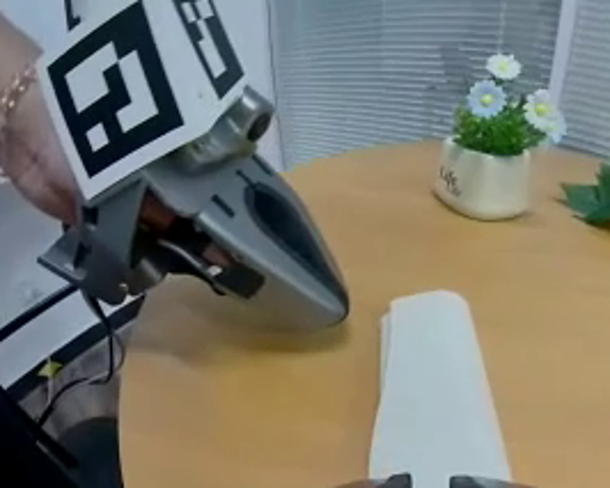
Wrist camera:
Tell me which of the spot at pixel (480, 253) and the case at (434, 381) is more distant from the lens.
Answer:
spot at pixel (480, 253)
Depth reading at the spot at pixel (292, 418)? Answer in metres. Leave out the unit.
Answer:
0.19
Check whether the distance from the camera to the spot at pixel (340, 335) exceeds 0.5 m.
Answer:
Nope.
